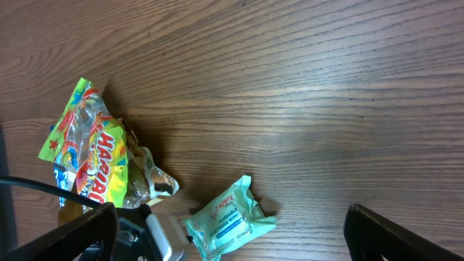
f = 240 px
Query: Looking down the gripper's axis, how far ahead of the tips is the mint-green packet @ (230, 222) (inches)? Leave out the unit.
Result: 5.4
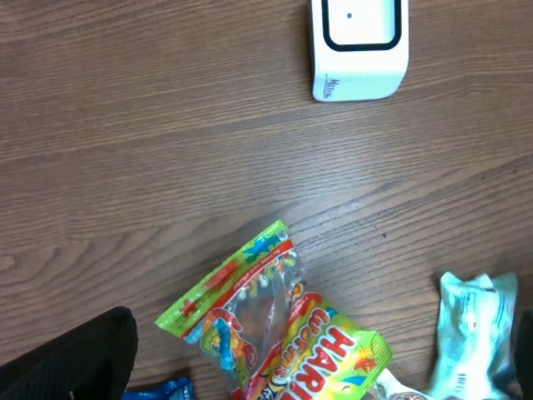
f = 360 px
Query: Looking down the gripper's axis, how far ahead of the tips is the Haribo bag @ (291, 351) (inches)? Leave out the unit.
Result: 5.5
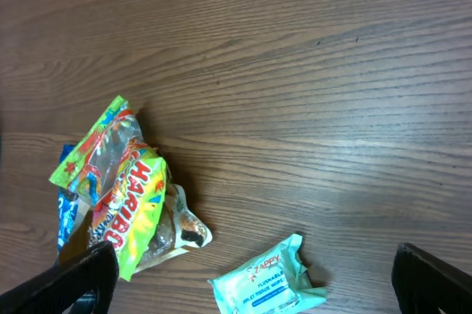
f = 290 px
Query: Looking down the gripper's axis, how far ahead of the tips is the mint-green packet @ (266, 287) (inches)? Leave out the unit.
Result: 5.4
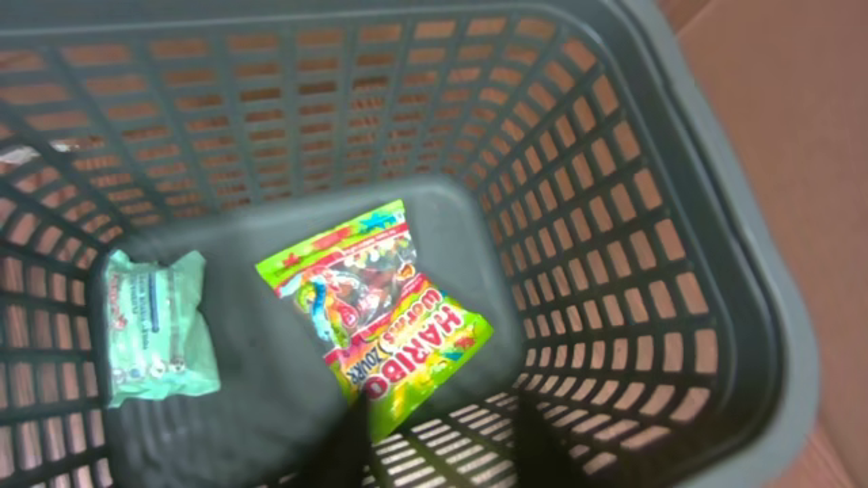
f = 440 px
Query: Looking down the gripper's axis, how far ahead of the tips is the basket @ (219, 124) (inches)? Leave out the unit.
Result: 8.9
